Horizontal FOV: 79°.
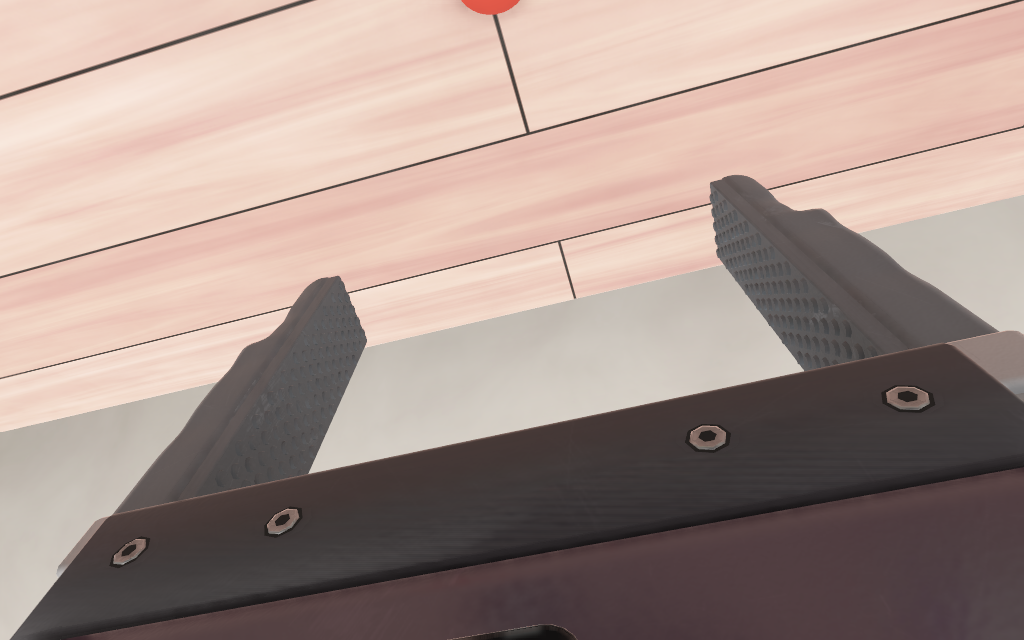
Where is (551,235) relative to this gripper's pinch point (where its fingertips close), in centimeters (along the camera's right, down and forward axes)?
(2.9, -5.5, 33.6)

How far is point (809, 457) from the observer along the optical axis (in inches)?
2.41

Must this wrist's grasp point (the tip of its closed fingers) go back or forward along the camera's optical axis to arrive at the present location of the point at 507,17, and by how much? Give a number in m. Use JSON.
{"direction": "forward", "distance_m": 0.154}

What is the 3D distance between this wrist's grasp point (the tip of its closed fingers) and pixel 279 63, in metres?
0.245

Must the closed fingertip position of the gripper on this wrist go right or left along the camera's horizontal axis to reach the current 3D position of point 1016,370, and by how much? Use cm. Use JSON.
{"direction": "right", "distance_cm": 5.8}

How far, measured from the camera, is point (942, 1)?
14.50 inches

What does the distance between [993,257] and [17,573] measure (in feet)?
6.907

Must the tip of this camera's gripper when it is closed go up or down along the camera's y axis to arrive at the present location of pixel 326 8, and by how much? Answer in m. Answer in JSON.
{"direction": "up", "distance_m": 0.146}

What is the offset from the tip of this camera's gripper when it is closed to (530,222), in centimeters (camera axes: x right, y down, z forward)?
(1.1, -6.3, 31.6)

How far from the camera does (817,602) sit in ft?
0.155

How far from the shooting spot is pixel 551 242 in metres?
0.530

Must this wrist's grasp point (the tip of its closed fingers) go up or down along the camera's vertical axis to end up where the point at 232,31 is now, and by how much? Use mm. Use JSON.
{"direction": "up", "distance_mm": 136}

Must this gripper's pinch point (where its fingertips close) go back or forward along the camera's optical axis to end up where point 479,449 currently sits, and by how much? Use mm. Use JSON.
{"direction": "back", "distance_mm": 109}

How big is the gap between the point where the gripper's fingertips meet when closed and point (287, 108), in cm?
25.9

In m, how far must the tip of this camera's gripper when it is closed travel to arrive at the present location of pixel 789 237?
0.078

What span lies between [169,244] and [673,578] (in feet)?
1.644

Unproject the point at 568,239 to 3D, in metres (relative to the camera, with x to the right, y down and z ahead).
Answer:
(0.048, -0.069, 0.529)

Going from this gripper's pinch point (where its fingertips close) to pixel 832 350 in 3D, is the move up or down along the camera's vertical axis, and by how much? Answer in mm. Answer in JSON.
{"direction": "down", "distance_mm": 21}

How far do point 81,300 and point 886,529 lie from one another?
60.3cm

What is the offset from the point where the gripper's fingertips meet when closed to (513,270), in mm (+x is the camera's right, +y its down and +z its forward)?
(-3, -29, 375)
